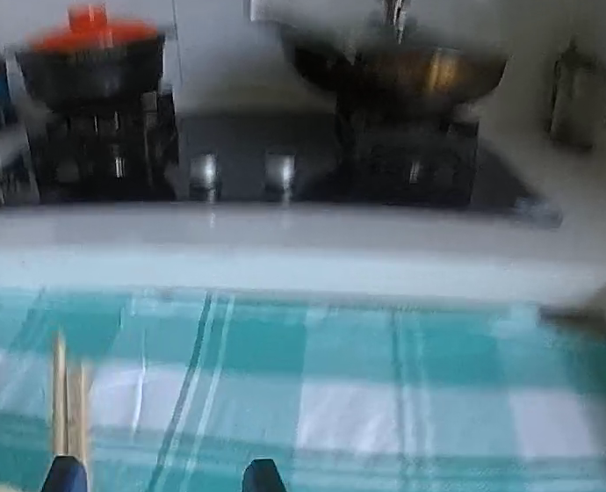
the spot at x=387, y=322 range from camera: 19.6 inches
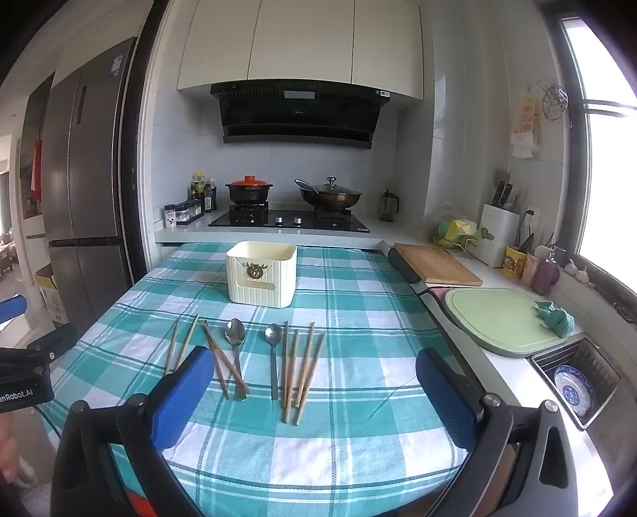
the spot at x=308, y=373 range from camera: 16.0 inches
